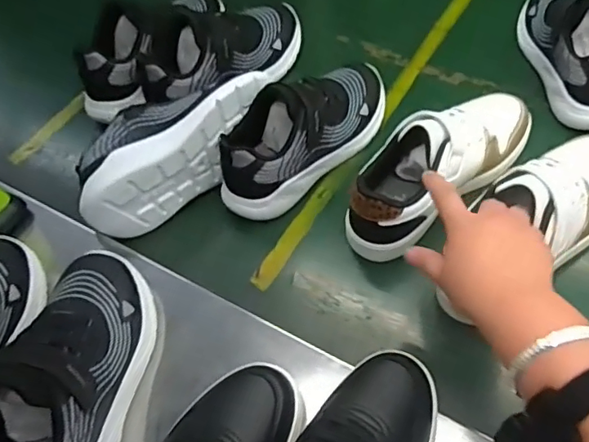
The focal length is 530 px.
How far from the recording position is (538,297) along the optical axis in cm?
30.6

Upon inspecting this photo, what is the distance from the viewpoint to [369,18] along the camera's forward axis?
112.5 centimetres

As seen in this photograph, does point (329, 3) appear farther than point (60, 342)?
Yes

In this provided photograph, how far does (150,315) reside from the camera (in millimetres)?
482

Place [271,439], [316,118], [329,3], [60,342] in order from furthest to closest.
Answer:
[329,3]
[316,118]
[60,342]
[271,439]

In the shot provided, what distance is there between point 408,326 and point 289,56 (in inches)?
14.76

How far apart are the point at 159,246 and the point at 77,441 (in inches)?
9.88

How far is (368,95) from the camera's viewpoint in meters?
0.598

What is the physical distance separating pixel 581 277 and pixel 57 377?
44.1 cm

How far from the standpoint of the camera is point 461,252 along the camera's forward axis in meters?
0.356

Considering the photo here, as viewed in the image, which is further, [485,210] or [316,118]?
[316,118]

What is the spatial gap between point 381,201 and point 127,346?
24.2 centimetres

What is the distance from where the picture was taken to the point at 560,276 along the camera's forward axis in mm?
478

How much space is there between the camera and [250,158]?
20.38 inches

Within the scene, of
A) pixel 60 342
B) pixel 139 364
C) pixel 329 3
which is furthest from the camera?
pixel 329 3

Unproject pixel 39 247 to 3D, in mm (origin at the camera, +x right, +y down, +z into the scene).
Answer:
(-262, 31, 605)

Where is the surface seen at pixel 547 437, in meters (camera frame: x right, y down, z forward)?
(0.133, 0.113, 0.257)

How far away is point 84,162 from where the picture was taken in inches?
22.28

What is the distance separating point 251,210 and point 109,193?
0.131 metres

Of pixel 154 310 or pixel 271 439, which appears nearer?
pixel 271 439

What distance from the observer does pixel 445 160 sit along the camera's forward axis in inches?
18.49

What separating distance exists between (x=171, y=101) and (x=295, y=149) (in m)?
0.144

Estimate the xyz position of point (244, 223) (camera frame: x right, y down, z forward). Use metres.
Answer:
(-0.049, 0.004, 0.581)
